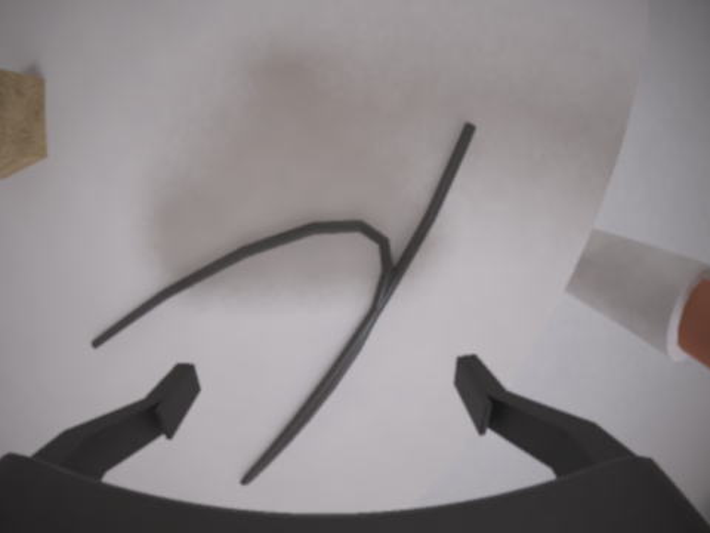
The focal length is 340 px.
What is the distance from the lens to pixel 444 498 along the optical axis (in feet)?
4.564

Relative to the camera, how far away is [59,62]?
0.142 meters

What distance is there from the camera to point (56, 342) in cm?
19.3

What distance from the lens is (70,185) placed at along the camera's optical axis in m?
0.166

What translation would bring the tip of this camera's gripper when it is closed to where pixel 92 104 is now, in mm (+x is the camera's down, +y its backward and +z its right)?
(-143, -34, -152)

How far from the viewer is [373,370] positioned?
205 mm

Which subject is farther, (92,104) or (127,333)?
(127,333)

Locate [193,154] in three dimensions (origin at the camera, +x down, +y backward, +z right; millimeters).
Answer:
(-62, -168, -89)

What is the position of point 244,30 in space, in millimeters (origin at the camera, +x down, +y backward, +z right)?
(-130, -151, -59)

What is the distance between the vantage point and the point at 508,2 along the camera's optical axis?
15.0 cm

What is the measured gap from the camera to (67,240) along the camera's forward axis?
174mm

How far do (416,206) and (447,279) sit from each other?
0.149 ft

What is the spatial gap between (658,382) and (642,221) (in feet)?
3.286

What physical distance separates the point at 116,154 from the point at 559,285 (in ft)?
0.948

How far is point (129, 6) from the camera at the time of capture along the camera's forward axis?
0.138m

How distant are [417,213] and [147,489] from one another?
1.097ft

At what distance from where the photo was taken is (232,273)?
0.186 m

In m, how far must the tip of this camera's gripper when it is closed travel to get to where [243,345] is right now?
0.096

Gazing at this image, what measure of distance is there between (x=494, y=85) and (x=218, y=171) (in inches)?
6.34

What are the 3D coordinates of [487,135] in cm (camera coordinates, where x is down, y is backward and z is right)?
(-7.2, -17.2, 7.4)

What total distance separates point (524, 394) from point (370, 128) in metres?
1.414
